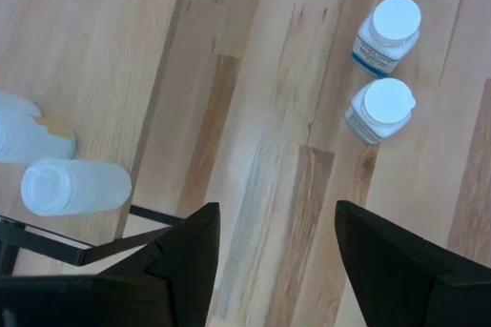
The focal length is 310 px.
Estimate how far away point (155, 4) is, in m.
0.231
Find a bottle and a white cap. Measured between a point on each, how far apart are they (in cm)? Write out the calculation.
Bottle: at (389, 31), depth ≈ 26.5 cm
White cap: at (389, 97), depth ≈ 26.1 cm
Offset across the image ≈ 5.8 cm
Depth offset = 26.5 - 26.1 = 0.4 cm
Distance = sqrt(offset across the image^2 + depth offset^2) = sqrt(5.8^2 + 0.4^2) = 5.8 cm
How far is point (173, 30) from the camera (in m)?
0.235
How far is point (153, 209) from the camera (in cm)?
37.6
